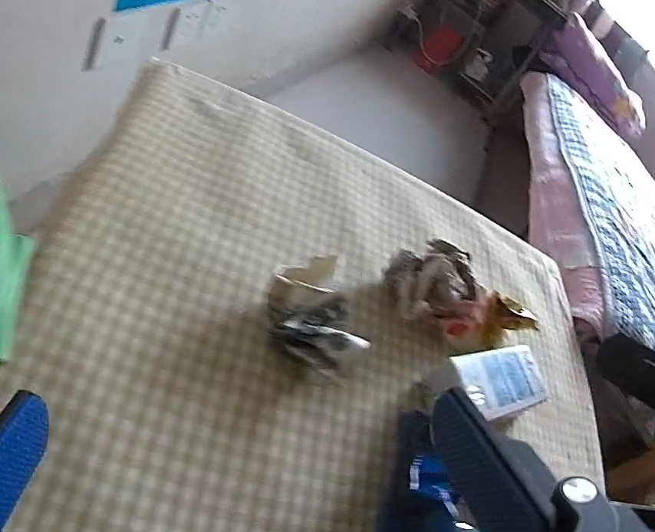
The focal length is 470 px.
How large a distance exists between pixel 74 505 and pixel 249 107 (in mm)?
377

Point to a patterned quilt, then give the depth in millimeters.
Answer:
(645, 209), 1155 millimeters

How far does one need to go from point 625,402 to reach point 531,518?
631 millimetres

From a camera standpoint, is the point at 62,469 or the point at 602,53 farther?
the point at 602,53

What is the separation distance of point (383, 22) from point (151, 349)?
2106 millimetres

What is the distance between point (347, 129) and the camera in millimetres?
1483

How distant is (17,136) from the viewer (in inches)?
21.29

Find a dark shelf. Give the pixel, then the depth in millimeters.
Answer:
(476,18), 2144 millimeters

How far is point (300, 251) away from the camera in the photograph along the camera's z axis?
356 millimetres

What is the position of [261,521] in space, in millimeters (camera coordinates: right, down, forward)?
(-30, 136, 222)

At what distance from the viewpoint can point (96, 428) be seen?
0.204m

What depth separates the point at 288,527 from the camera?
0.228 m

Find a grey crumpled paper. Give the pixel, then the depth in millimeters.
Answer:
(311,328), 284 millimeters

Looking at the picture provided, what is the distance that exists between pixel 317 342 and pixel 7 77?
501 millimetres

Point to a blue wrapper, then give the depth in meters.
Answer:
[422,508], 0.232 meters

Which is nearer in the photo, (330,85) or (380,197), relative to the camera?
(380,197)

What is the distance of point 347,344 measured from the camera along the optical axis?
0.281 meters

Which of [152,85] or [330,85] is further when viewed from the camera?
[330,85]

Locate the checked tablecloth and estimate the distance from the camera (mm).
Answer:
(169, 470), 214 mm

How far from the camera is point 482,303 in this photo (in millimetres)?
374

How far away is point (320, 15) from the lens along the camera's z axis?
1.264 m

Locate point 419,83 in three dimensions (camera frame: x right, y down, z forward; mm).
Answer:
(463, -860, 2122)
